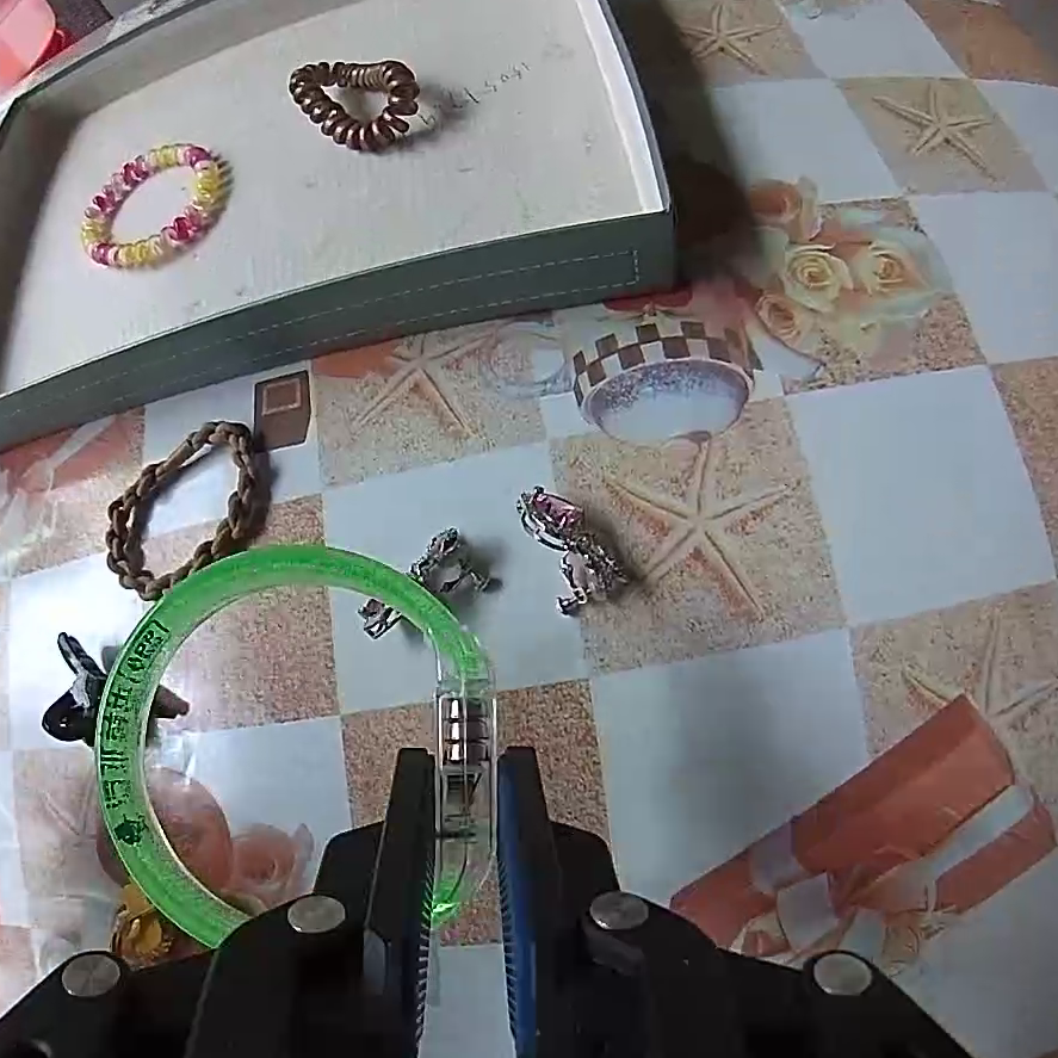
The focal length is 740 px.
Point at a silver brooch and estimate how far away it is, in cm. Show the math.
Pixel: (594, 573)
Opposite edges: (551, 493), (597, 601)
Size in pixels = sqrt((597 - 551)^2 + (601 - 493)^2) = 117 px
Actual size ≈ 2.8 cm
Distance = focal length * actual size / size in pixels = 740 * 2.8 / 117 = 17.7 cm
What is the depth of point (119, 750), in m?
0.126
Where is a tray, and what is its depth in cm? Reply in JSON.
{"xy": [527, 196], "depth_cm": 20.8}
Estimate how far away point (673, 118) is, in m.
0.205
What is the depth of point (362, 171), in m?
0.226
